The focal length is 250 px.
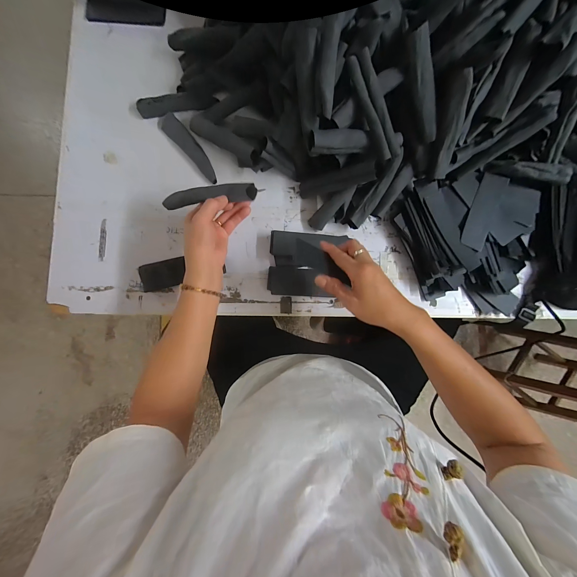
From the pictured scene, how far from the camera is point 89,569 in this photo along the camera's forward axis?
0.542ft

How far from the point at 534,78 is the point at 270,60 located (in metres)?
0.415

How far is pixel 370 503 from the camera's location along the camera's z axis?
0.195 m

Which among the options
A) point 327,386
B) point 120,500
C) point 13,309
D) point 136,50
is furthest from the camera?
point 13,309

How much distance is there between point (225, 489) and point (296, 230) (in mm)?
406

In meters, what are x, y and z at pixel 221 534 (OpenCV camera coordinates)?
(-0.047, 0.170, 0.173)

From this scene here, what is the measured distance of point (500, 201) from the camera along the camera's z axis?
468 millimetres

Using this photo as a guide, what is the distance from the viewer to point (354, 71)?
1.197 ft

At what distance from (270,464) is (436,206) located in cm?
49.7

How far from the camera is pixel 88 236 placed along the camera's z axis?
0.466 m

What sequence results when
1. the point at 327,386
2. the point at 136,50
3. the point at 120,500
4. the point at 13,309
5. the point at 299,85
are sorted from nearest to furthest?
the point at 120,500, the point at 327,386, the point at 299,85, the point at 136,50, the point at 13,309

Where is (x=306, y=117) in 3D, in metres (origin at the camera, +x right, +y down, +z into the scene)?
(0.028, -0.259, 0.378)

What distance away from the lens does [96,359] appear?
1.163m

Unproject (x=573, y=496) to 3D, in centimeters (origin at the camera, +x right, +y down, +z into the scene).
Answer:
(26.0, 18.9, 22.7)

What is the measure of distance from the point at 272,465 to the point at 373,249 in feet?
1.336

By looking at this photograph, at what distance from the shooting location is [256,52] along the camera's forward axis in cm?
43.6

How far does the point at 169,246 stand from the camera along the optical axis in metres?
0.476

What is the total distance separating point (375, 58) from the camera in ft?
1.276

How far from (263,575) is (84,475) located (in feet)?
0.640

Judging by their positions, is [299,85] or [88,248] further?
[88,248]

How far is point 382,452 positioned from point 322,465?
0.178 feet

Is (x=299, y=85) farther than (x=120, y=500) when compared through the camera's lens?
Yes

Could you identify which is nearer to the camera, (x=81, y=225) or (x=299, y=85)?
(x=299, y=85)
